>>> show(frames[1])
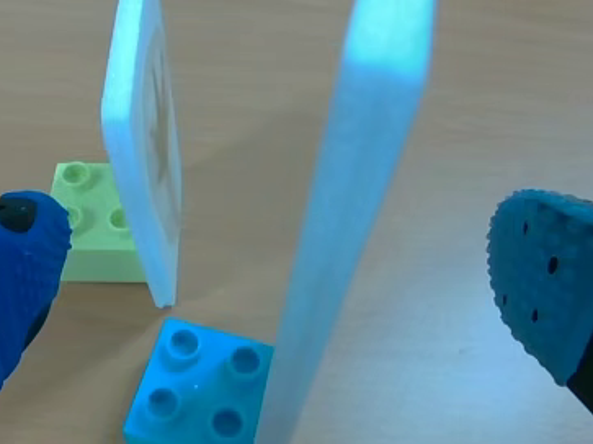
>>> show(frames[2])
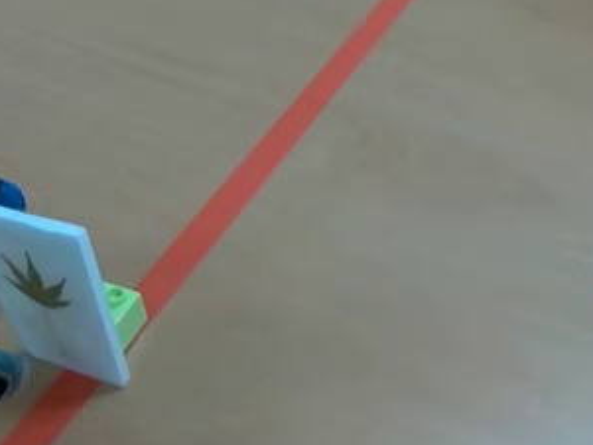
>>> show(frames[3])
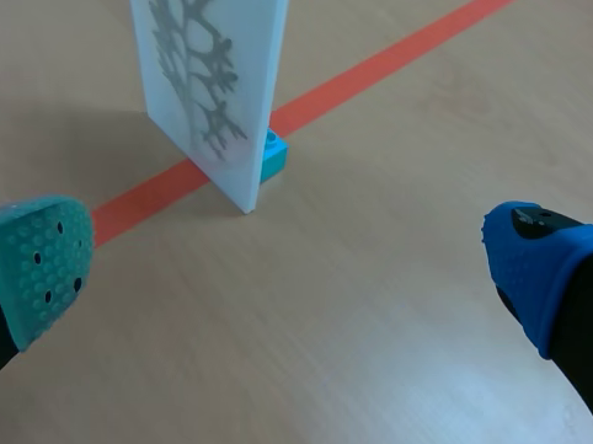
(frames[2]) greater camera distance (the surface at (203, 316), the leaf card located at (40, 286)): surface at (203, 316)
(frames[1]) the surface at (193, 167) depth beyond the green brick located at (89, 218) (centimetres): 4.4
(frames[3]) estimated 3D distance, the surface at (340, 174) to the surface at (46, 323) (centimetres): 20.0
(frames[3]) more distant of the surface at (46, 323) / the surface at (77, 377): surface at (77, 377)
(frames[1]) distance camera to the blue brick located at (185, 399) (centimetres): 15.3
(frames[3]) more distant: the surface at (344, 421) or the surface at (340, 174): surface at (340, 174)
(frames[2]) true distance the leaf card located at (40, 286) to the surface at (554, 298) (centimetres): 23.9
